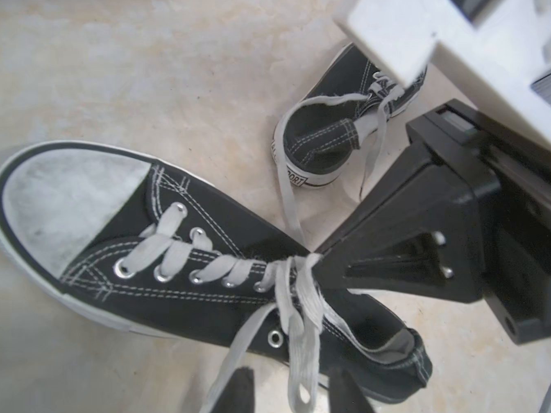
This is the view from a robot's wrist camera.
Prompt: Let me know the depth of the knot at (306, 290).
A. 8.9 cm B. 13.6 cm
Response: B.

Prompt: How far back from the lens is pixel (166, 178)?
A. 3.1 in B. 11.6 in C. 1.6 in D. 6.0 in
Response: D.

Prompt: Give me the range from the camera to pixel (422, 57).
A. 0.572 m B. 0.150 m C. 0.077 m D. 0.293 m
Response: C.

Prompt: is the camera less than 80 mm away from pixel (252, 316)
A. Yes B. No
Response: B.

